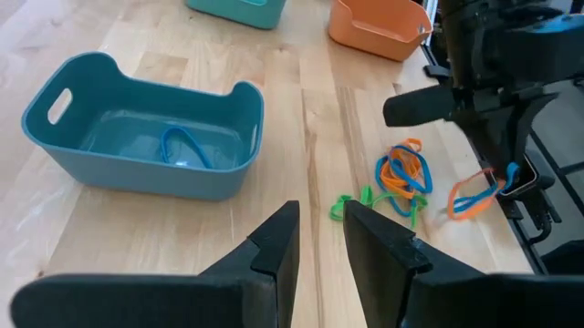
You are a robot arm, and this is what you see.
### how far is the blue basket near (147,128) away from the gripper tips
A rough figure will do.
9 inches

